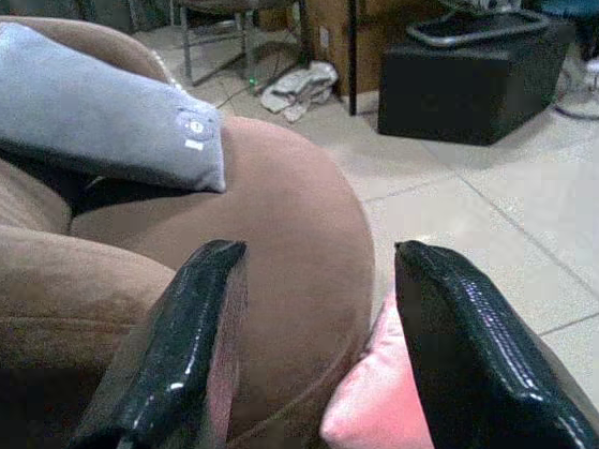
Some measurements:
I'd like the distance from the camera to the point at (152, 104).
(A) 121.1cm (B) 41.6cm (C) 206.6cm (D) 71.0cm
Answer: D
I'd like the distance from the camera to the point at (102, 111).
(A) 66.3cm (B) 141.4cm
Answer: A
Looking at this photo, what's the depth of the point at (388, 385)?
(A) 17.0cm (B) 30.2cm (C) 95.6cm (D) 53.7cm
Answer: D
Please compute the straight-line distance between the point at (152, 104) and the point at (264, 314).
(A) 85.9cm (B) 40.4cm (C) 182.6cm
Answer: B
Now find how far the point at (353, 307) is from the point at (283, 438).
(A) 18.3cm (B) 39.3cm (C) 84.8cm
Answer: A
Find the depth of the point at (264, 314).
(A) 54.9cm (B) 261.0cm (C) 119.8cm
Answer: A
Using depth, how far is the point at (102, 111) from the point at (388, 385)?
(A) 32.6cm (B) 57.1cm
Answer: B
